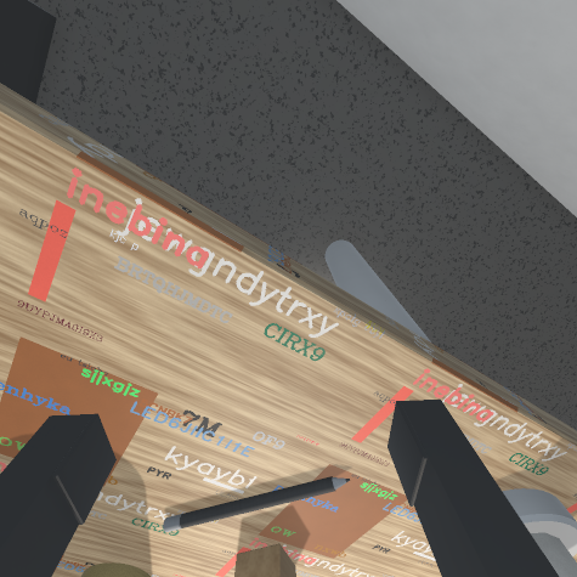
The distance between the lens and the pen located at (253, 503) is 7.9in.
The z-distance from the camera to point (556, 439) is 7.6in.
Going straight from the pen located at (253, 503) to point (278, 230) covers 28.2in.
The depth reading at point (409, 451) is 3.3in.
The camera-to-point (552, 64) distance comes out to 17.7in.
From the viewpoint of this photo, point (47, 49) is 26.5in away.
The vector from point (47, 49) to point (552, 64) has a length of 37.5in.
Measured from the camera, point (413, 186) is 31.9in away.
